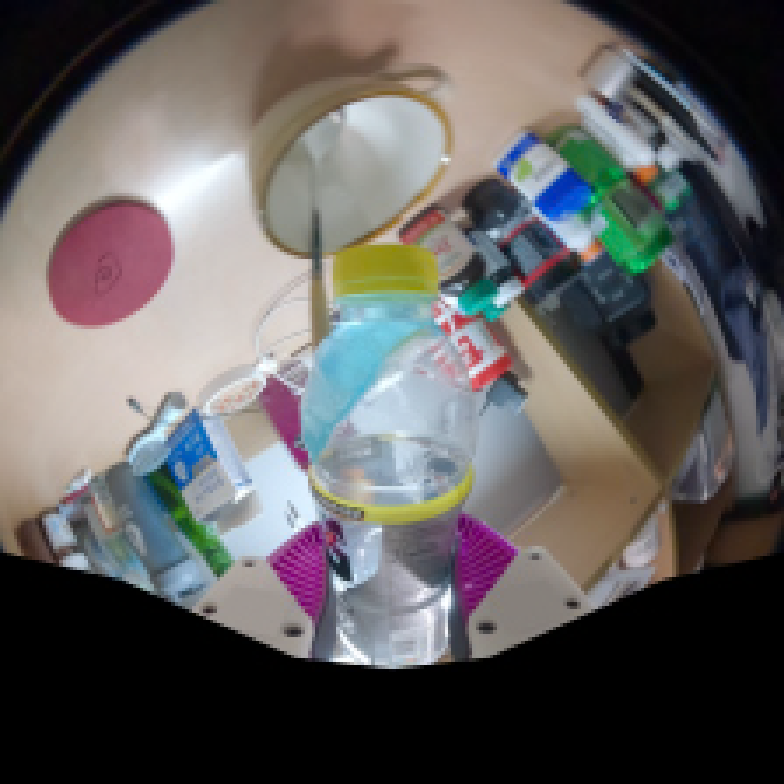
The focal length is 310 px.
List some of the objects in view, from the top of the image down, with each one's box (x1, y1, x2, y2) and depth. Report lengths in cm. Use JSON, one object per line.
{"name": "black plastic object", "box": [462, 178, 532, 242], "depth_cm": 26.7}
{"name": "black plastic object", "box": [564, 256, 654, 346], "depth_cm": 42.0}
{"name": "red and white bottle", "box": [434, 301, 511, 392], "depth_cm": 45.0}
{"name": "blue and white box", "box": [168, 410, 252, 522], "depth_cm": 34.9}
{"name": "green bottle", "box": [147, 466, 234, 578], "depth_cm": 38.2}

